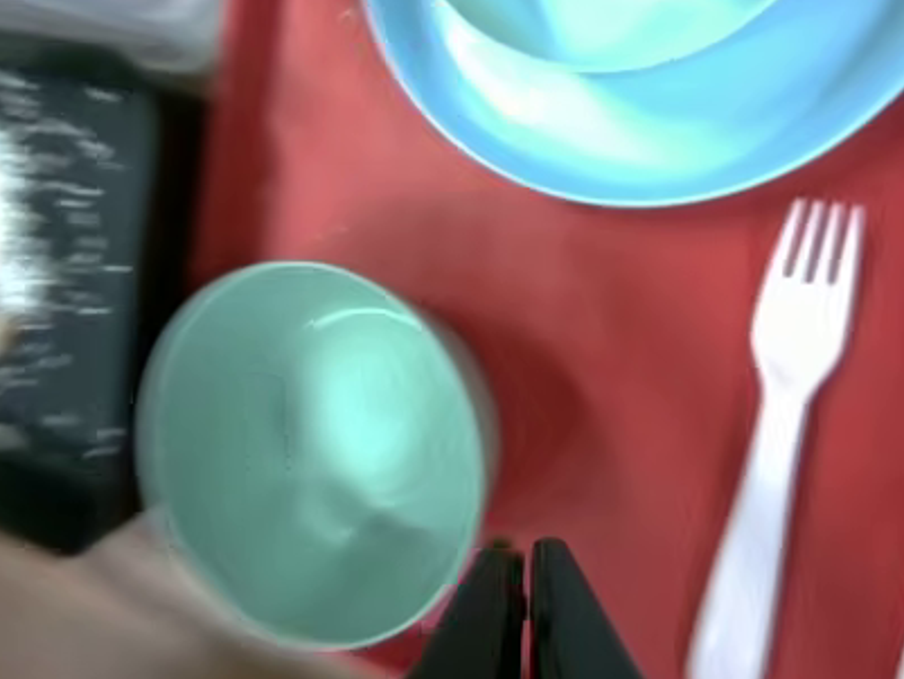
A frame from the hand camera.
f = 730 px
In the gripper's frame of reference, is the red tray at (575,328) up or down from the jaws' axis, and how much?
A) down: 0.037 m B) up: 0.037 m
A) down: 0.037 m
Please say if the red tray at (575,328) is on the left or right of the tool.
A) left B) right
B) right
